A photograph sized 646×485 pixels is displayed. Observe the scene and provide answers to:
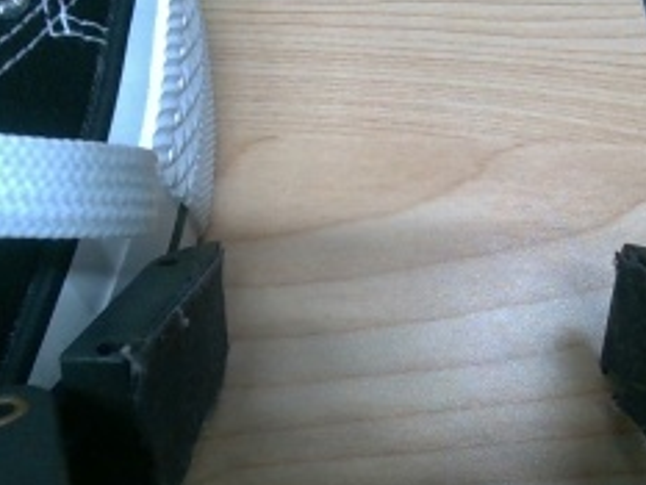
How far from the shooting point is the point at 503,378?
0.105m

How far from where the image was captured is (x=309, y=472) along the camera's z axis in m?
0.100

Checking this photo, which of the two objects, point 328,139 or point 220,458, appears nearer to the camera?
point 220,458

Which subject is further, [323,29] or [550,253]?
[323,29]

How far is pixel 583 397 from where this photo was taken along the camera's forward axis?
0.338 feet

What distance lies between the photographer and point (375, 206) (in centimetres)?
12.4

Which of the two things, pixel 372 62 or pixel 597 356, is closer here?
pixel 597 356

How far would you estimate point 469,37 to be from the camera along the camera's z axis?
0.146 metres

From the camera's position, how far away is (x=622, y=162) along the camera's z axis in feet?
0.414

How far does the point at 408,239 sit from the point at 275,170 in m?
0.032

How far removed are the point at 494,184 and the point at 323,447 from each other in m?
0.064

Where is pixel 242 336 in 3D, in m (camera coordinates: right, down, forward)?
(-0.015, 0.017, 0.112)

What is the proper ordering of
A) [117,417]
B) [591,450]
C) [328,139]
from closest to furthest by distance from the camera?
1. [117,417]
2. [591,450]
3. [328,139]

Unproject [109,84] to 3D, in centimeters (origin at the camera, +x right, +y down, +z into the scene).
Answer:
(-3.3, -2.5, 9.8)

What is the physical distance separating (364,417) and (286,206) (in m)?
0.046

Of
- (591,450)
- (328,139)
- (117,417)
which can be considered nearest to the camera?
(117,417)

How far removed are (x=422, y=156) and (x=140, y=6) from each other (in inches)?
2.43

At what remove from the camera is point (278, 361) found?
0.358 feet

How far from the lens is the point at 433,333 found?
110 mm

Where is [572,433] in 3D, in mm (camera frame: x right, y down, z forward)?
(43, 33, 100)

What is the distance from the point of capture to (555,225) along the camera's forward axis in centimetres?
11.9

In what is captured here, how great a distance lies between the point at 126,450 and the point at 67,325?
19 mm

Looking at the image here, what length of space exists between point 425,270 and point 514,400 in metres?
0.029
